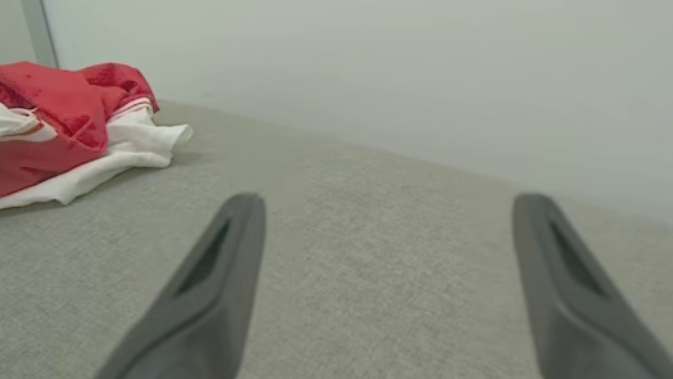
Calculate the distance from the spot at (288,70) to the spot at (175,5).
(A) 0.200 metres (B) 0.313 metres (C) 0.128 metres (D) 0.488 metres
(A) 0.200 metres
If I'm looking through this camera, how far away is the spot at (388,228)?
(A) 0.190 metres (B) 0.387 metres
(B) 0.387 metres
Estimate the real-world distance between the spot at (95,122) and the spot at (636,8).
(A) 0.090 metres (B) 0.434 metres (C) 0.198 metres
(B) 0.434 metres
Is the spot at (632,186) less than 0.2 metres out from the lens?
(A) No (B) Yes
(A) No
